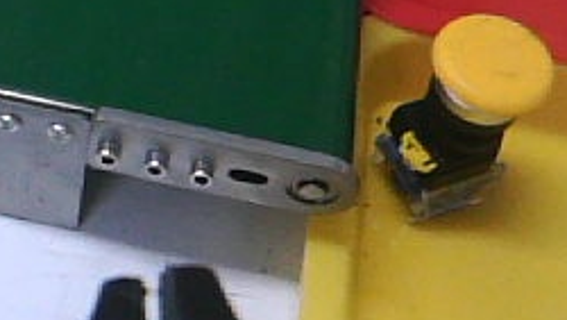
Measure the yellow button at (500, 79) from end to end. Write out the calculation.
Physical size ≈ 3.6 cm
Opposite edges: (468, 16), (518, 115)
Size in pixels = √((518 - 468)² + (115 - 16)²) = 111 px
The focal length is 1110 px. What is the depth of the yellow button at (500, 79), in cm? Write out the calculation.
Depth = focal length · physical size / size in pixels = 1110 · 3.6 / 111 = 36.0 cm
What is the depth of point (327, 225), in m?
0.36
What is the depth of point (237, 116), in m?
0.33
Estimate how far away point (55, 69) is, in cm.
33.4
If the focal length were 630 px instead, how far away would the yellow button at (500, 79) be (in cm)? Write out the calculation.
Depth = focal length · physical size / size in pixels = 630 · 3.6 / 111 = 20.4 cm
